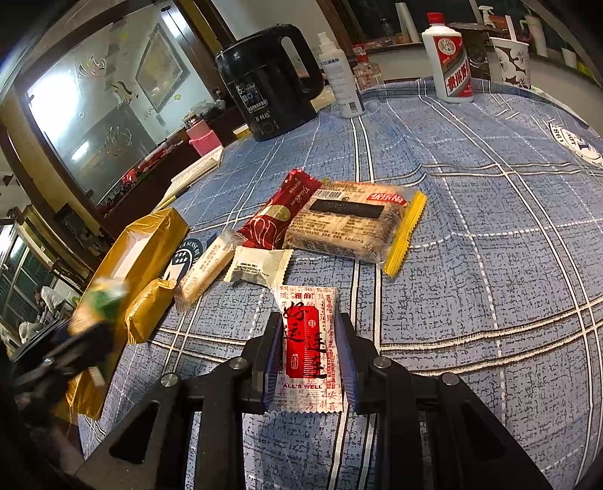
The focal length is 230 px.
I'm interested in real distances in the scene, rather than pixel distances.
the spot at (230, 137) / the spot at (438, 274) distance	1.704 m
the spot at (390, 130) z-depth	0.269 m
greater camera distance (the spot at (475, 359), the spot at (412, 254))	the spot at (412, 254)
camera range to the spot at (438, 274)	0.126 m
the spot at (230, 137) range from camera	1.437 m
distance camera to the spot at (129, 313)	0.176 m
